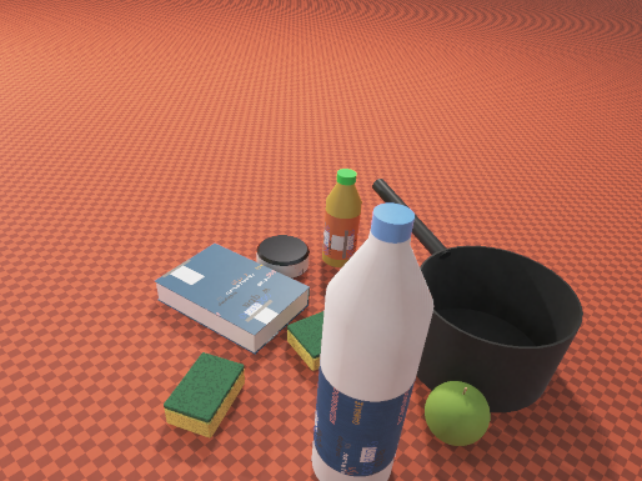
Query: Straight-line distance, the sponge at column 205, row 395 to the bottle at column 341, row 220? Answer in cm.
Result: 34.7 cm
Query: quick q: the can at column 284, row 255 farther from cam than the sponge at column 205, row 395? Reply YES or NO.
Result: YES
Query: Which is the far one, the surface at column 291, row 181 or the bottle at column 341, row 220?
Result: the surface at column 291, row 181
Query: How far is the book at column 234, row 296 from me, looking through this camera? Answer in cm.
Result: 69.7 cm
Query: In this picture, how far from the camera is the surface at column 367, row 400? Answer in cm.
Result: 41.0 cm
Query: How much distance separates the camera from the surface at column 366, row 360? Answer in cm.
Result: 38.5 cm
